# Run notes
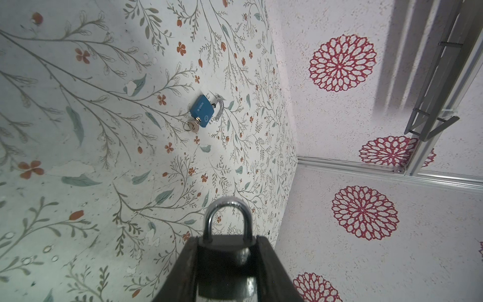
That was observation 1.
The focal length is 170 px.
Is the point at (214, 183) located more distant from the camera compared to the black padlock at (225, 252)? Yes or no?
yes
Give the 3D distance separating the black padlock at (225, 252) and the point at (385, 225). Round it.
around 82 centimetres
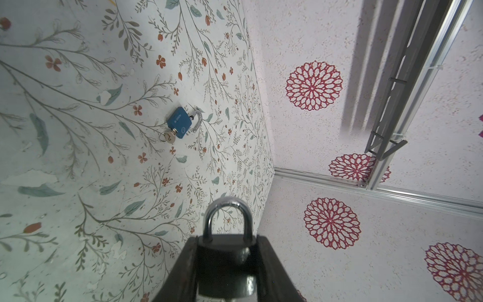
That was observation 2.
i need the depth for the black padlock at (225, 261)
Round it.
around 8 centimetres
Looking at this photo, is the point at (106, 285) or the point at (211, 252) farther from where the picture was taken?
the point at (106, 285)
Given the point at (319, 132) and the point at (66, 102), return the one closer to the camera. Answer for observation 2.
the point at (66, 102)
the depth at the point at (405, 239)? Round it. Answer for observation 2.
around 61 centimetres
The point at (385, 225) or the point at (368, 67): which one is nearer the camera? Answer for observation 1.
the point at (368, 67)
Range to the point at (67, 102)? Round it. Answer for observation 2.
around 17 centimetres
